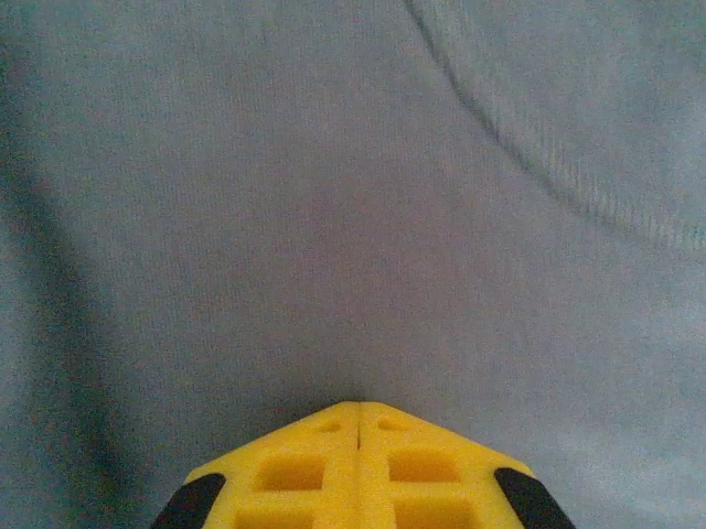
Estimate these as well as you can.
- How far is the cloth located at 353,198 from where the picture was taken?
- 8.8cm
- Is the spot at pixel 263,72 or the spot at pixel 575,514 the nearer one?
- The spot at pixel 263,72
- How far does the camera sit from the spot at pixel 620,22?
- 9.1cm
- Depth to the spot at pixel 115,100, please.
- 7.8cm
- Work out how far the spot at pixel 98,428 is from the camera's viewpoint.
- 8.6cm
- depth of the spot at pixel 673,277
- 10.3cm
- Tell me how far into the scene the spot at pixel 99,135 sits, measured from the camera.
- 7.8cm
